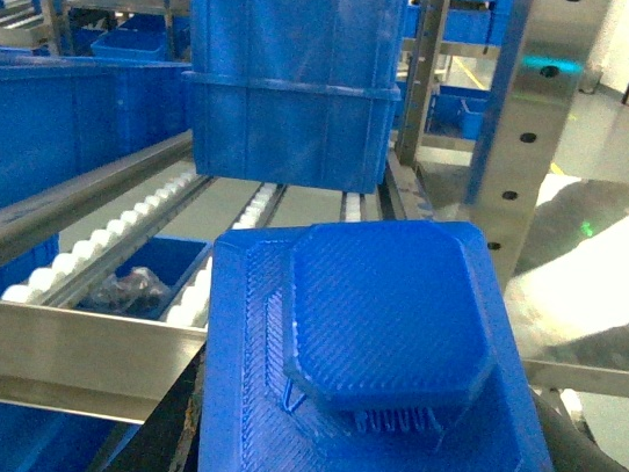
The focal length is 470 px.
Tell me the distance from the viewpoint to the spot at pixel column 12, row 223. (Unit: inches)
about 19.6 in

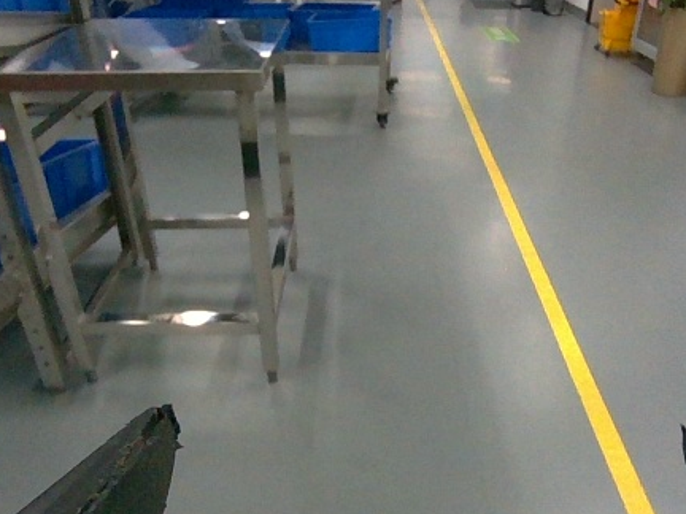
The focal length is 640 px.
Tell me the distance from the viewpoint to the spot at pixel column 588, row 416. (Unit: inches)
about 58.9 in

